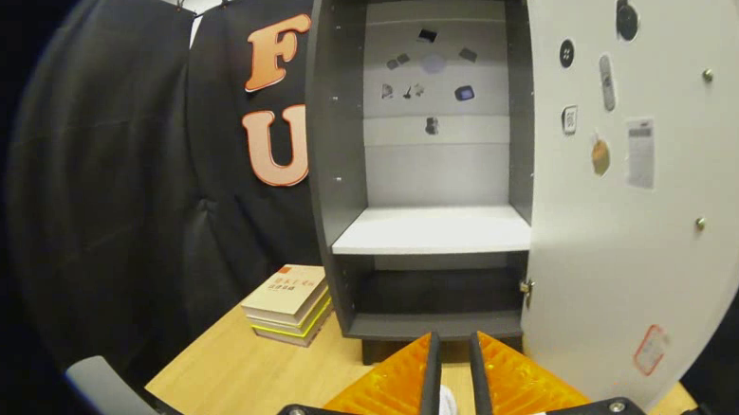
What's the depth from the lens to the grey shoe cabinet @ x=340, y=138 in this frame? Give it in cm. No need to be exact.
56cm
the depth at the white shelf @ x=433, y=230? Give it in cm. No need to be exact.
52cm
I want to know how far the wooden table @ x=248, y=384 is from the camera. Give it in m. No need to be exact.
0.53m
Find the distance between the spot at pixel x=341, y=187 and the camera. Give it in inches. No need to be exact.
22in
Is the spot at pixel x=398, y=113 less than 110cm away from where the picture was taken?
yes
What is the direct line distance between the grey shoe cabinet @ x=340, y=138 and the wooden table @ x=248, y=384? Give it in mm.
614mm
